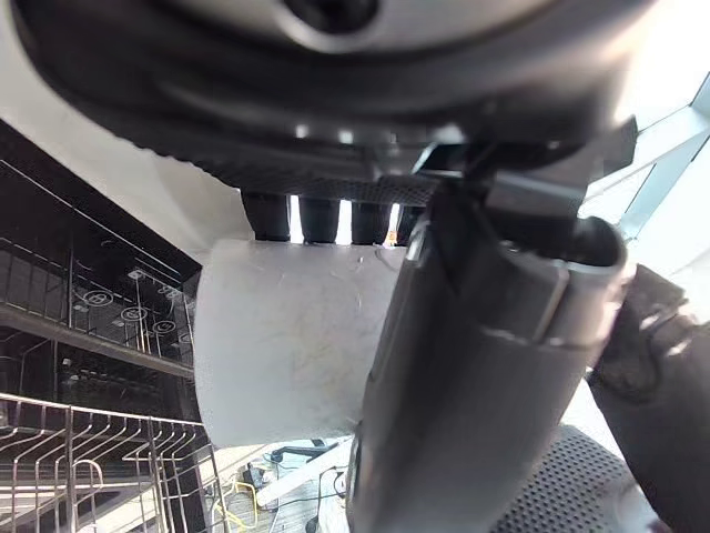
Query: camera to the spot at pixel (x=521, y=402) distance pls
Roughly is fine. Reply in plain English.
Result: The spot at pixel (x=521, y=402) has a depth from the camera of 6 cm.
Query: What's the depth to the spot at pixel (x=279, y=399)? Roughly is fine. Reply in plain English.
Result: From the viewpoint of this photo, the spot at pixel (x=279, y=399) is 9 cm away.
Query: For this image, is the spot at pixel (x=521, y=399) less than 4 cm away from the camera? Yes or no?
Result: no
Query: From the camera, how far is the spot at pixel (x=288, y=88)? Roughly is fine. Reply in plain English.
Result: The range from the camera to the spot at pixel (x=288, y=88) is 5 cm.
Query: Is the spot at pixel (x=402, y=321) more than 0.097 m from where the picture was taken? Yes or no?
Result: no
